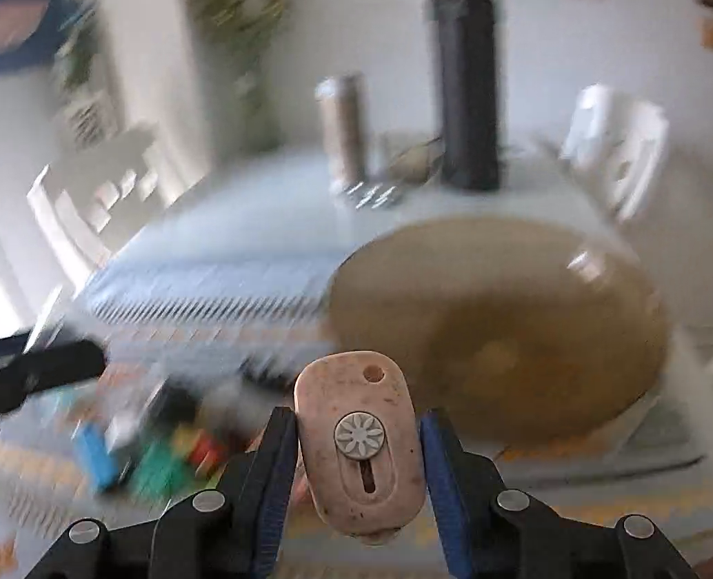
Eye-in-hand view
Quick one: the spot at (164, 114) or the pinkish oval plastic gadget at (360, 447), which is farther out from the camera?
That would be the spot at (164, 114).
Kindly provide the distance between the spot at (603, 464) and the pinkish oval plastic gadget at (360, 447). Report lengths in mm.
It's about 226 mm.
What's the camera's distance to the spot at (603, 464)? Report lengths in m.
It's roughly 0.238 m from the lens.
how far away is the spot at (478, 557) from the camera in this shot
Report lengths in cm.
I'd say 6.3 cm.
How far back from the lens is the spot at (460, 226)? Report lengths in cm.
The depth is 40.6 cm.
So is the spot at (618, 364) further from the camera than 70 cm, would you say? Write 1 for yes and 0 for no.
0
